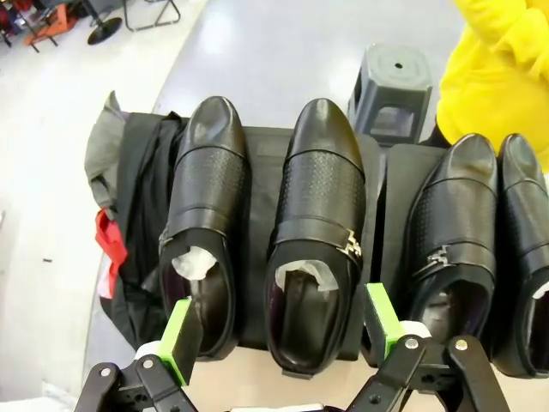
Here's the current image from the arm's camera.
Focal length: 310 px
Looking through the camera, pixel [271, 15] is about 187 centimetres away.
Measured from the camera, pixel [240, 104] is 163 centimetres away.
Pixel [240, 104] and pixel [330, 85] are 51 centimetres apart.
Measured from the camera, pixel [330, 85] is 163 centimetres away.
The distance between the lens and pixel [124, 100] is 174 centimetres.
